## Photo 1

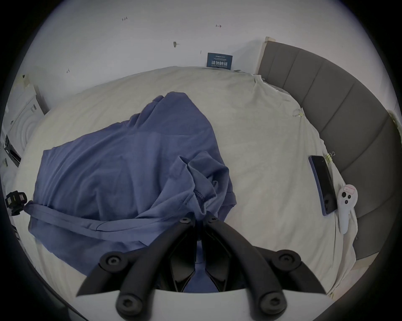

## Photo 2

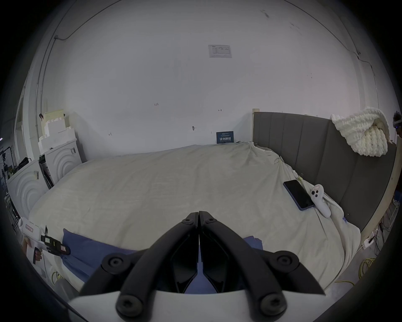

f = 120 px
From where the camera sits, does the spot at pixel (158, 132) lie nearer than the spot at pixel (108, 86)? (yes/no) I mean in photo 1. Yes.
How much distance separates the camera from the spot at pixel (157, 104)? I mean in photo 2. 102.0 centimeters.
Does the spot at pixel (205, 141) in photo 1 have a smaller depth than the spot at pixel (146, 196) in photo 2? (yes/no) Yes.
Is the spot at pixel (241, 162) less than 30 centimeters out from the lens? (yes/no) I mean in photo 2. No.
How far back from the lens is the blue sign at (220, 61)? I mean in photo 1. 63.4 centimeters.
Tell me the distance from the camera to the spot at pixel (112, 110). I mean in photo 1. 30.0 centimeters.
